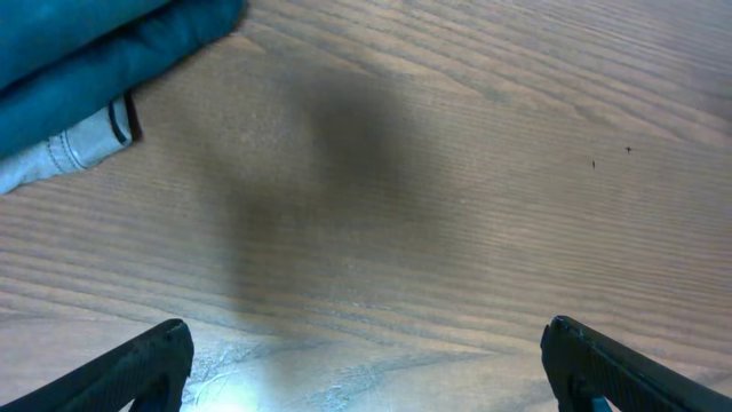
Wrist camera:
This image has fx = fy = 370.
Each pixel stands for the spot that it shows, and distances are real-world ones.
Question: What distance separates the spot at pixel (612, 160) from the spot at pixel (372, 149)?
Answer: 193 millimetres

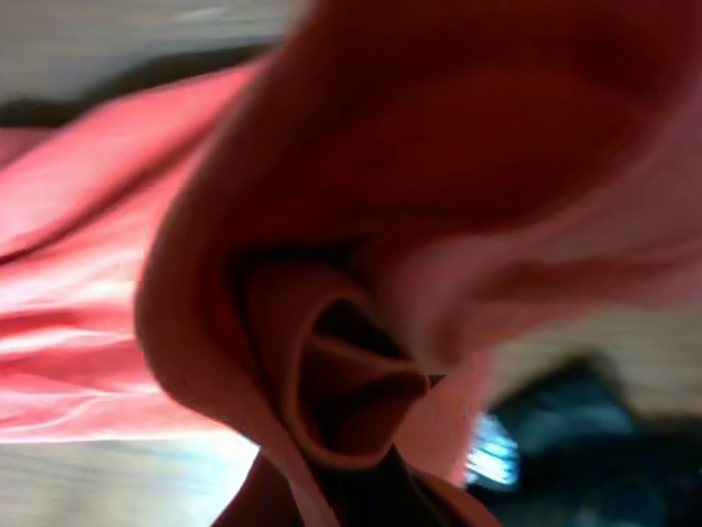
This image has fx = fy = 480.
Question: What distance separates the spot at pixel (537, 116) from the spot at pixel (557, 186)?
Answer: 25 millimetres

